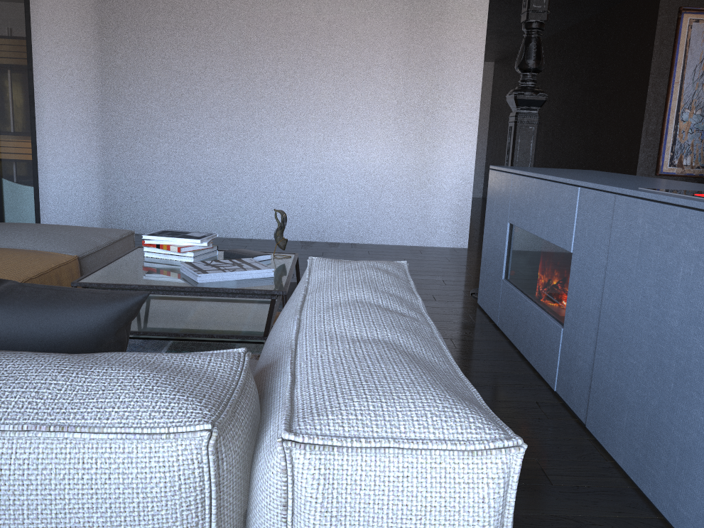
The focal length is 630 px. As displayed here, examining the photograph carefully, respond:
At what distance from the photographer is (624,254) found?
1.95 metres

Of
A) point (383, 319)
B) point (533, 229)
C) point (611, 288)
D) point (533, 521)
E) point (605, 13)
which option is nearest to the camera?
point (383, 319)

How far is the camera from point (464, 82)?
5.63 metres

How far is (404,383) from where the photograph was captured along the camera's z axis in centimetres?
75

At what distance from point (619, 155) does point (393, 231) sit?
2.38 metres

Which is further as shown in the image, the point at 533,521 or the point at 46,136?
the point at 46,136

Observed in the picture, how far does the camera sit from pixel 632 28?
6036 mm

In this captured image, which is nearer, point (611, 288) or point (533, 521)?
point (533, 521)

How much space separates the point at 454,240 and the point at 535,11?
8.40ft

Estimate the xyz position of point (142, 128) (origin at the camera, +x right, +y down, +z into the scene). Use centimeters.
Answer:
(-187, -121, 563)

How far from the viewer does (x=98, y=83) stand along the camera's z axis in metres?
5.54

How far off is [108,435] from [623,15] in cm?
684

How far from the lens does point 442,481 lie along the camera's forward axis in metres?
0.66

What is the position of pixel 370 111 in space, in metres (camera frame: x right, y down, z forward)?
(0.17, -1.37, 5.65)

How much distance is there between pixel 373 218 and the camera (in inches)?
230

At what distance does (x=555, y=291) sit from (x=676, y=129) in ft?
13.1

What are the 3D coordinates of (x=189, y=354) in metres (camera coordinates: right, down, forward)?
(-0.22, 0.12, 0.86)

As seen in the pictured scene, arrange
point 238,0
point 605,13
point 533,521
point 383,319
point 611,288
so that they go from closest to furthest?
point 383,319, point 533,521, point 611,288, point 238,0, point 605,13

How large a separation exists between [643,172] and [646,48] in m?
1.11

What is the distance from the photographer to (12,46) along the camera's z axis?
548 centimetres

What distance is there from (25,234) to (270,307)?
1.66 m

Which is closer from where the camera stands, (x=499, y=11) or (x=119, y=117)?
(x=119, y=117)

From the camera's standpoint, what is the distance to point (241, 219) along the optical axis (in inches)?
229
